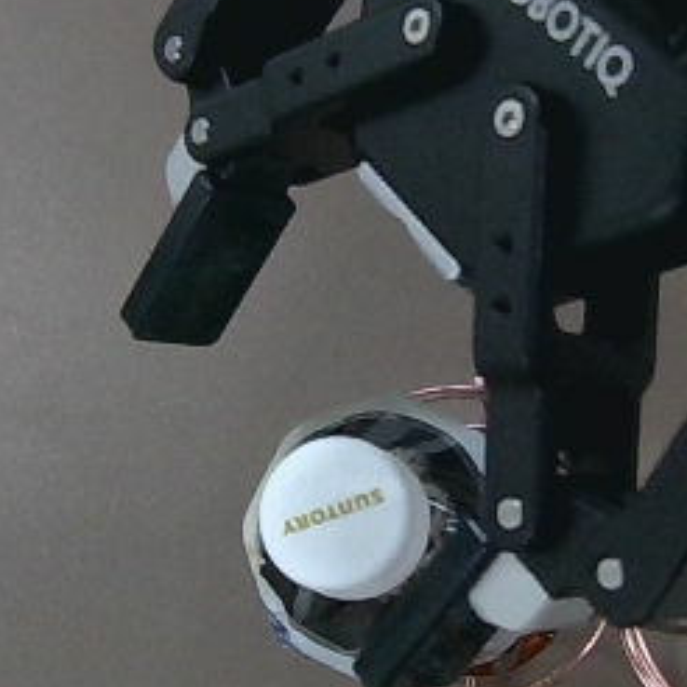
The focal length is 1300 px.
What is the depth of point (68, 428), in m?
0.499
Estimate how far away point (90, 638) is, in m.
0.474
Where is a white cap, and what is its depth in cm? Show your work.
Location: (342, 506)
Opposite edges: (308, 588), (377, 449)
Size in the image = sqrt((377 - 308)^2 + (588 - 449)^2) = 155 px
Physical size ≈ 3.2 cm
Distance from the camera = focal length * physical size / size in the image = 1300 * 3.2 / 155 = 26.8 cm
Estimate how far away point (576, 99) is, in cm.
19.1
